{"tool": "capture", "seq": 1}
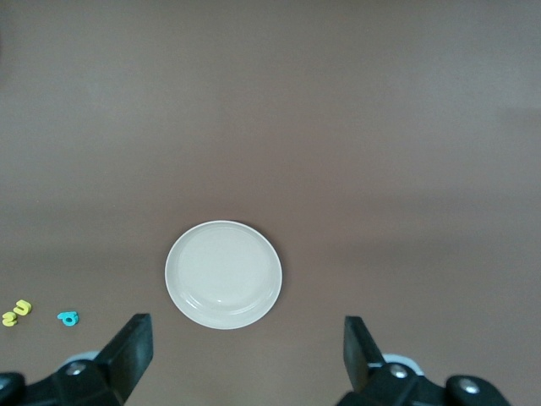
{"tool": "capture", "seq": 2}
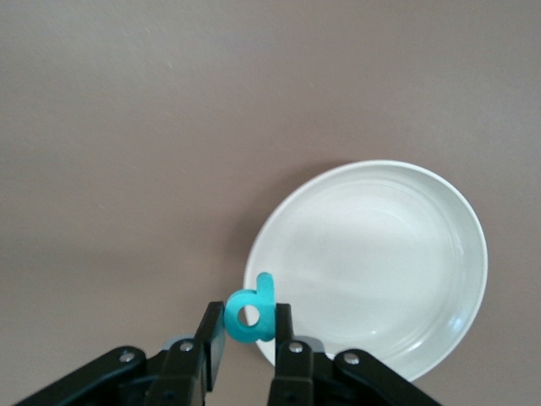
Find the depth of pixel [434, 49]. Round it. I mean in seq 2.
0.25 m.
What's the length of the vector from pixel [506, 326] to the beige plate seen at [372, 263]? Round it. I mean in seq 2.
0.16 m.
